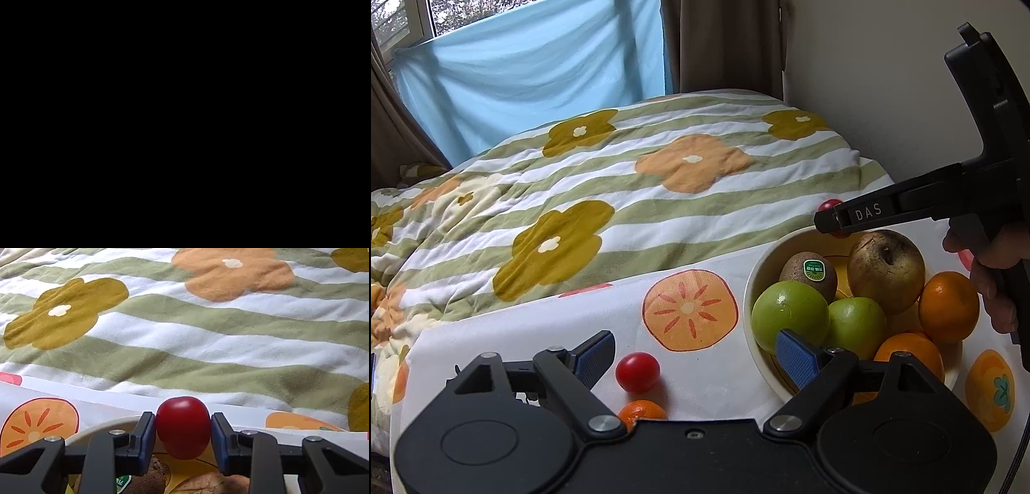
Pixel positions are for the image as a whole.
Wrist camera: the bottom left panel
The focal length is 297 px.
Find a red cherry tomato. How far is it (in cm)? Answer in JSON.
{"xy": [182, 427], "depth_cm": 13.2}
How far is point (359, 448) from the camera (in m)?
0.20
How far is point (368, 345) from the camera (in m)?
0.47
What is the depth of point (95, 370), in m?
0.50
